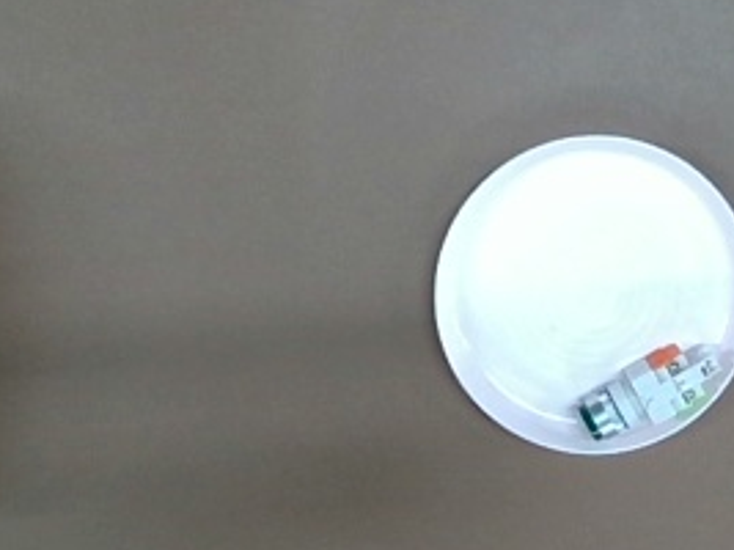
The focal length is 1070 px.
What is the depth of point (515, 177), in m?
0.615
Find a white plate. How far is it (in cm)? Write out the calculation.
Pixel: (597, 254)
Endpoints: (595, 138), (595, 452)
Size in pixels = 452 - 138 = 314 px
Real size ~ 18.2 cm
Depth = focal length * real size / size in pixels = 1070 * 18.2 / 314 = 62.0 cm
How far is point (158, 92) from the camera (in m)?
0.620
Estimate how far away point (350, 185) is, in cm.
62.6
